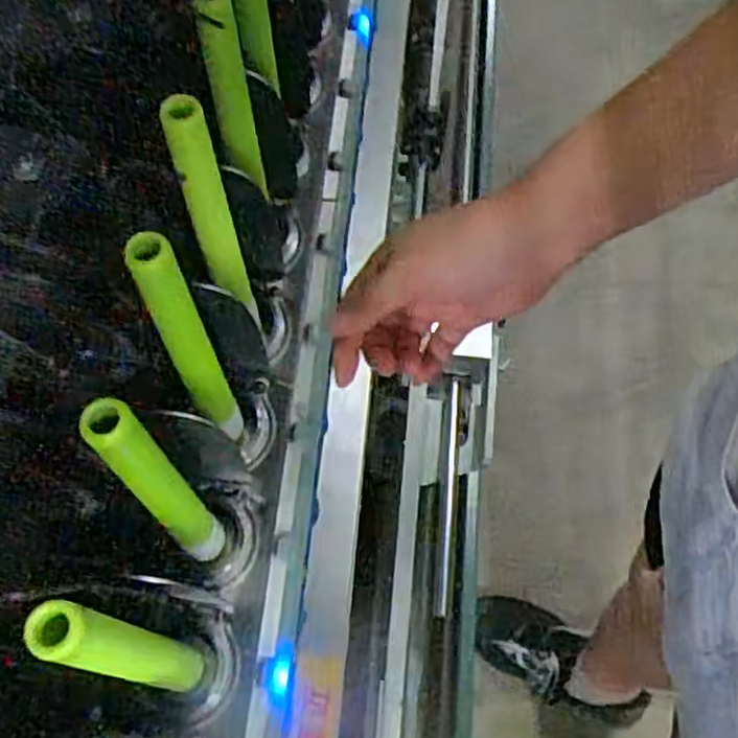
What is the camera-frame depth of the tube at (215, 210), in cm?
39.5
